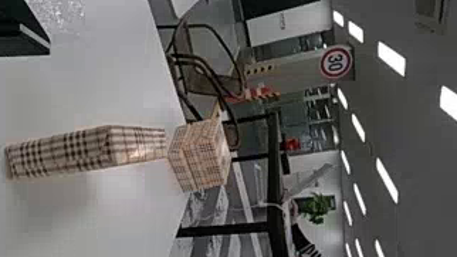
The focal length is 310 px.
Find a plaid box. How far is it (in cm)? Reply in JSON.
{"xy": [109, 146], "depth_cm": 22.5}
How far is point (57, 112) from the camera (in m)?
0.324
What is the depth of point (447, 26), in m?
3.102
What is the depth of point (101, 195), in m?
0.376
